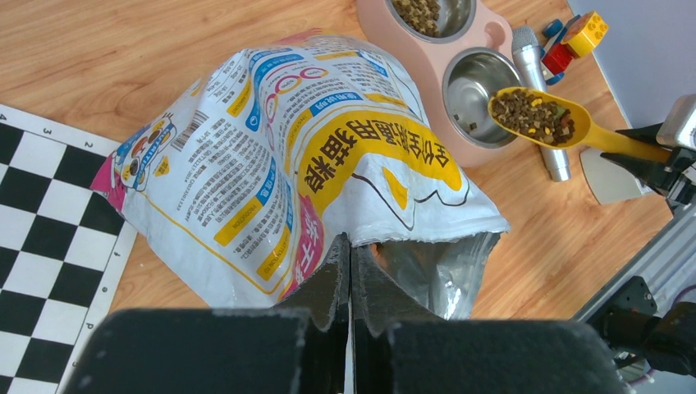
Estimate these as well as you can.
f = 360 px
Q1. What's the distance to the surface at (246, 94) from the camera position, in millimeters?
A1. Somewhere near 242 mm.

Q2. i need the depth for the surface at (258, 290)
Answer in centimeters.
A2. About 22.0 cm.

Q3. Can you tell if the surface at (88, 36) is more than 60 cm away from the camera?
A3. No

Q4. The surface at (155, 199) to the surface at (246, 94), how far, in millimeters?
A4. 100 mm

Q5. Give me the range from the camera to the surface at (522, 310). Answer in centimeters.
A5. The camera is 51.6 cm from the surface at (522, 310).

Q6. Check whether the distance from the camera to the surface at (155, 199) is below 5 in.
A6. No

